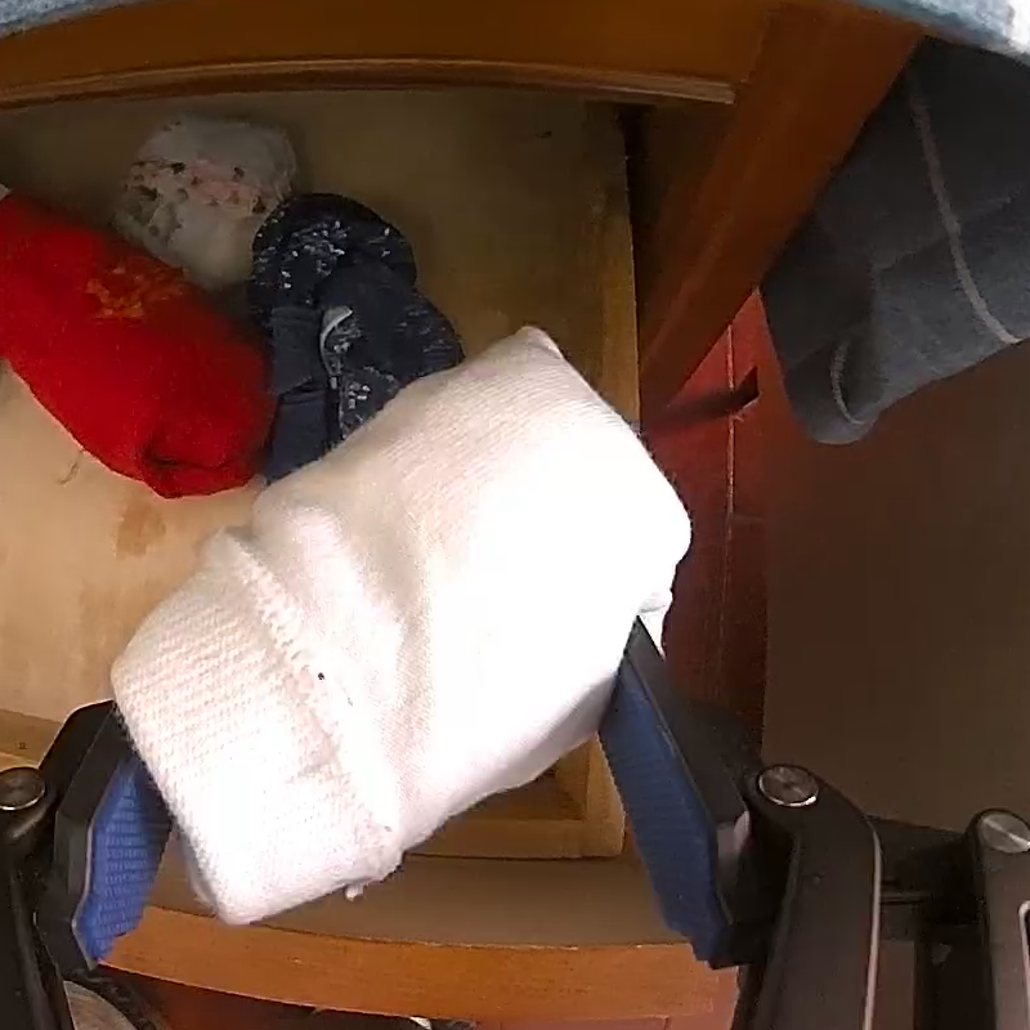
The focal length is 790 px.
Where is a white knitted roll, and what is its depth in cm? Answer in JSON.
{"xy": [404, 636], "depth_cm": 9.3}
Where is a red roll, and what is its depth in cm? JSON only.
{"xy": [121, 354], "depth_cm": 21.7}
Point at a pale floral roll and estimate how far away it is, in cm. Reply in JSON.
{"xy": [213, 180], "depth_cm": 25.0}
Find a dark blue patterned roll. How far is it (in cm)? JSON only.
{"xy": [352, 316], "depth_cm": 22.6}
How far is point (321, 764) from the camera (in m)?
0.086
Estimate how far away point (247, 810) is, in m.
0.083
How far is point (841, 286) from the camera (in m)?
0.168
